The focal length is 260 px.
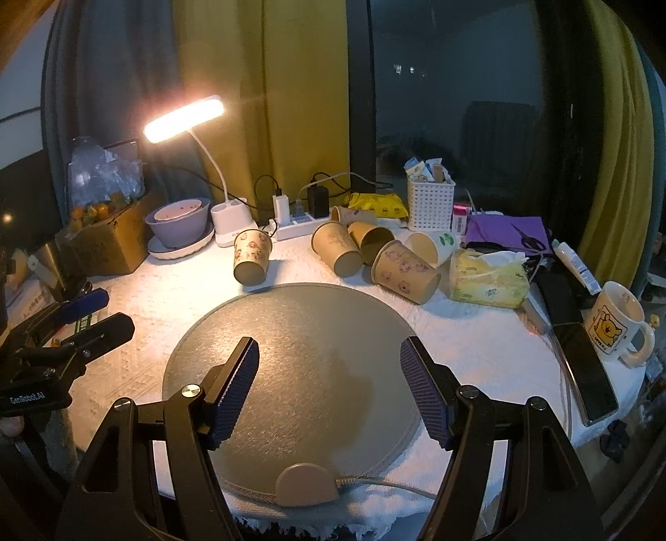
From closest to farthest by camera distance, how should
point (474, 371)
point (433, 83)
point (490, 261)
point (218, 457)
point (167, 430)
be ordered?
point (167, 430) → point (218, 457) → point (474, 371) → point (490, 261) → point (433, 83)

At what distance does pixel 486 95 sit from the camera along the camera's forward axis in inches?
21.57

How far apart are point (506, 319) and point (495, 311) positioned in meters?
0.023

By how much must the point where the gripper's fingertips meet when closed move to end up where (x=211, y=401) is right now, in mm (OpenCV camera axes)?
(-39, 5, -60)

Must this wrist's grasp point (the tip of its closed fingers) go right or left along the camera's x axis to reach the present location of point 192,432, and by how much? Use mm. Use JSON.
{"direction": "left", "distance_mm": 40}

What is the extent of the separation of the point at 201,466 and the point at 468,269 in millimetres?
367

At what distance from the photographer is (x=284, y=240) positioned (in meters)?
0.547

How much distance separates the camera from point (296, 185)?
57.1 cm

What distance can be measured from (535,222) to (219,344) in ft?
2.211

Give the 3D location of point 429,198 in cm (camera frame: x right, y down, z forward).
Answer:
(21.2, -15.7, 50.1)

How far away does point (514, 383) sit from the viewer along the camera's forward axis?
0.218m

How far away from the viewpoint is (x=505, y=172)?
0.712m

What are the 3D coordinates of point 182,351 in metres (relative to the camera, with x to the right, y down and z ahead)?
(-0.195, 0.106, 0.290)

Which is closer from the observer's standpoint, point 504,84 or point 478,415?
point 478,415

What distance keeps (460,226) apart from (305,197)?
1.186 ft

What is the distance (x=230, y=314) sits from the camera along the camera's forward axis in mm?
352

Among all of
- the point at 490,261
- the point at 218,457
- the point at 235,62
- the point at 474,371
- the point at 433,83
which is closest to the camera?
the point at 218,457

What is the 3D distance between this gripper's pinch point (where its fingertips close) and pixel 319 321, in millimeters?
208

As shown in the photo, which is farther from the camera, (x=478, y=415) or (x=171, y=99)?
(x=171, y=99)

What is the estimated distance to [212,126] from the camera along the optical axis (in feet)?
1.457

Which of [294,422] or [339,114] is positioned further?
[339,114]

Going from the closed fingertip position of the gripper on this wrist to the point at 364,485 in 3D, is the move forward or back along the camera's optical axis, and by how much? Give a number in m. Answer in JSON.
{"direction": "forward", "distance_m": 0.031}

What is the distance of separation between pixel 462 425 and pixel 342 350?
0.235 meters

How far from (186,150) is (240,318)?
43.7 cm

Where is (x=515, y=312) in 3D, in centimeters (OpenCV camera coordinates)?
(27.8, 6.0, 30.7)

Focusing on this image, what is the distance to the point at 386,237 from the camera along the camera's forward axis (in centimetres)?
44.1

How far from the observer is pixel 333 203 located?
62.4 cm
